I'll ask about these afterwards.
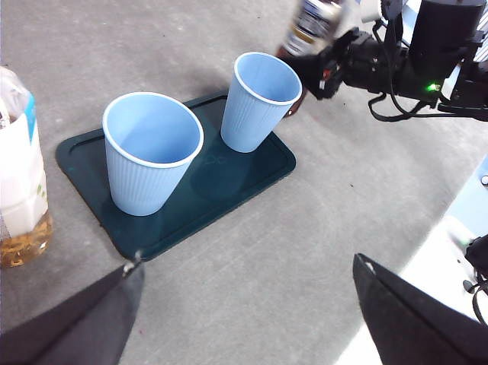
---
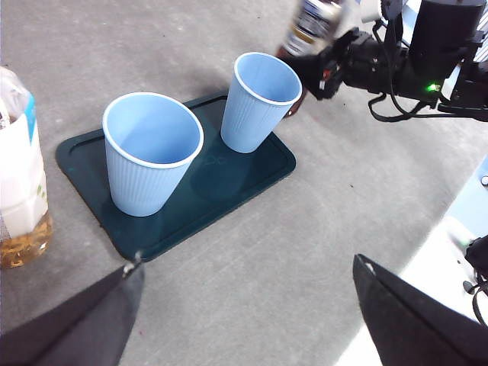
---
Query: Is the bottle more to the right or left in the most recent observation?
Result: Left.
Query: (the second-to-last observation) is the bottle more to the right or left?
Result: Left.
